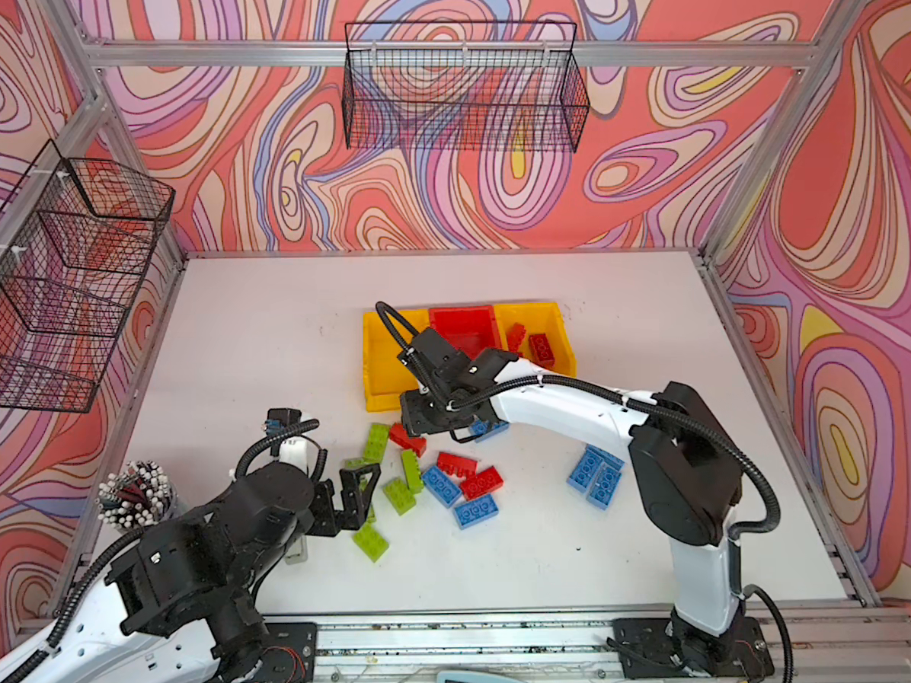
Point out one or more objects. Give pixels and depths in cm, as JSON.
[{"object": "blue lego brick", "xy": [586, 470], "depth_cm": 90.0}, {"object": "blue lego brick", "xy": [602, 489], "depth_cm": 88.3}]
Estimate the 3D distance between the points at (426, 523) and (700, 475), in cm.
47.3
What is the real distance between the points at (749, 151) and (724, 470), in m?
0.82
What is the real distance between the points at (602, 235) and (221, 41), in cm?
86.9
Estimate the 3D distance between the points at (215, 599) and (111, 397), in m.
0.66
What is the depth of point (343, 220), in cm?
122.4
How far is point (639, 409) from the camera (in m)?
0.53
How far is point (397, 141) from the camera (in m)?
1.09
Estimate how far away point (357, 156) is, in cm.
111.4
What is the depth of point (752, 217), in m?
1.15
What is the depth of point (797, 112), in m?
1.00
